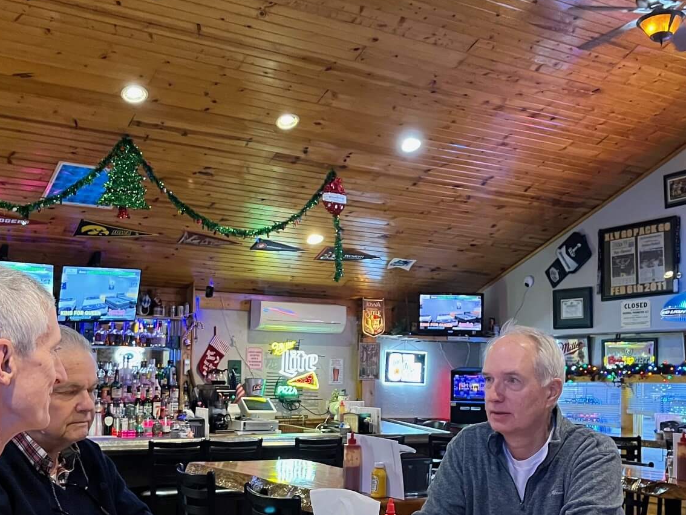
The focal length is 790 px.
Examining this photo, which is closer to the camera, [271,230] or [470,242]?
[271,230]

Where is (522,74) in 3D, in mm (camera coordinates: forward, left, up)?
(6975, -1549, 1566)

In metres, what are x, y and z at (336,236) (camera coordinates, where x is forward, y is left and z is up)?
(8.05, 0.07, 0.21)

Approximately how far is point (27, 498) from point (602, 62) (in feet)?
20.6

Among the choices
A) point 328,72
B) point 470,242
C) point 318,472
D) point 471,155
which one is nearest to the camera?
point 318,472

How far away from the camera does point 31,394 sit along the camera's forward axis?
1.31 meters

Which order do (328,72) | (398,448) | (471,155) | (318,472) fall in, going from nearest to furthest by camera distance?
(398,448) → (318,472) → (328,72) → (471,155)

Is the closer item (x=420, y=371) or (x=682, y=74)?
(x=682, y=74)

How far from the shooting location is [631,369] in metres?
8.70

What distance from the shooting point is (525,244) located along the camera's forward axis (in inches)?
401

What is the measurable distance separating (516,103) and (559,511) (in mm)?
5601

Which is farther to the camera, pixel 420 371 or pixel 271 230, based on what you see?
pixel 420 371

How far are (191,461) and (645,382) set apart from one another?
17.9 feet

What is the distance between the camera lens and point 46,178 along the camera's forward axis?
715 centimetres

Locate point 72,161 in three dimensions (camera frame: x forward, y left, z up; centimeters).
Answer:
(700, 239, 84)

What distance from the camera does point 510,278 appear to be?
10.7 m

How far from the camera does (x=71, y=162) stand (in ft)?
23.0

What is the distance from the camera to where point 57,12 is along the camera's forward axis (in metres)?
5.54

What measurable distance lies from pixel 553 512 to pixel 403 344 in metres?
8.63

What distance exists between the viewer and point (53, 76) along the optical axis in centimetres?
607

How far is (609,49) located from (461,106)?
1.31 meters

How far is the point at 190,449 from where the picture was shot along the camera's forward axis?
561cm

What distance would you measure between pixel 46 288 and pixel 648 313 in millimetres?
8435
